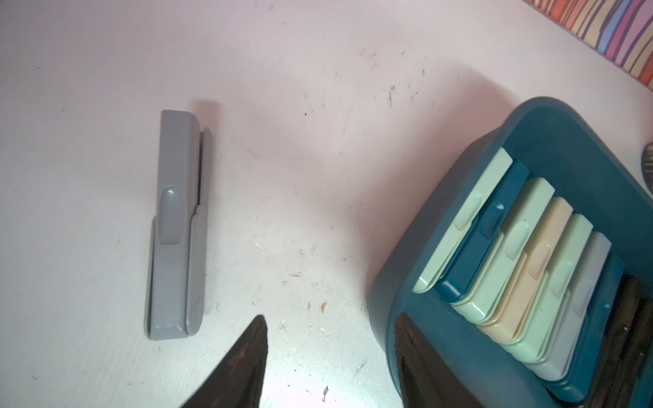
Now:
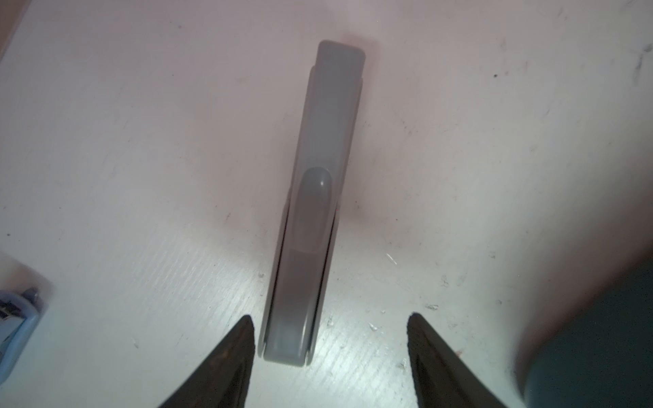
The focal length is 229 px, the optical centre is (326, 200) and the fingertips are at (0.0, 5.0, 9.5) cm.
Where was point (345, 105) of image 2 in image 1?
[184, 146]
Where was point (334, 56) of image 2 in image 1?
[171, 119]
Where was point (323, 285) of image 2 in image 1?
[194, 270]
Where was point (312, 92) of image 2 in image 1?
[159, 142]
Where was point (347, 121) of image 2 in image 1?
[188, 155]
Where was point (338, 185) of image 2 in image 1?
[190, 196]
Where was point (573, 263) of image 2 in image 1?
[386, 221]
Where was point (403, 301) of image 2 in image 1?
[273, 276]
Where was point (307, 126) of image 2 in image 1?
[159, 162]
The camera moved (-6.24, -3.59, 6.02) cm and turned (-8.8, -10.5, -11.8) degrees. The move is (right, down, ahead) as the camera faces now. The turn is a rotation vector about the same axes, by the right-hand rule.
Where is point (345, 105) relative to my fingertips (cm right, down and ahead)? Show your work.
In image 1: (184, 146)
Lens distortion: small
Without the rotation = (184, 146) rotated by (8.8, 10.5, 11.8) degrees = (247, 90)
Shift in x = 247 - 345 = -98 px
Pixels from centre = 247 - 326 = -79 px
Depth = (focal length · move right - pixels from centre · move ahead) / shift = (229 · (-6.24) - (-79) · 6.02) / (-98) = (-1428.96 - (-475.58)) / (-98) = -953.38 / (-98) = 9.7 cm
Right of the camera ≈ 0.8 cm
Down from the camera ≈ -3.8 cm
From the fingertips = (right, down, depth) - fingertips = (0.8, -3.8, 9.7) - (0.0, 5.0, 9.5) = (0.8, -8.8, 0.2) cm
Would the fingertips close on that exact spot? no
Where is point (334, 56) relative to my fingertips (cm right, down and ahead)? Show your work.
In image 1: (171, 119)
Lens distortion: small
Without the rotation = (171, 119) rotated by (8.8, 10.5, 11.8) degrees = (239, 61)
Shift in x = 239 - 334 = -95 px
Pixels from centre = 239 - 326 = -87 px
Depth = (focal length · move right - pixels from centre · move ahead) / shift = (229 · (-6.24) - (-87) · 6.02) / (-95) = (-1428.96 - (-523.74)) / (-95) = -905.22 / (-95) = 9.5 cm
Right of the camera ≈ 0.3 cm
Down from the camera ≈ -5.6 cm
From the fingertips = (right, down, depth) - fingertips = (0.3, -5.6, 9.5) - (0.0, 5.0, 9.5) = (0.3, -10.6, 0.0) cm
Would the fingertips close on that exact spot? no
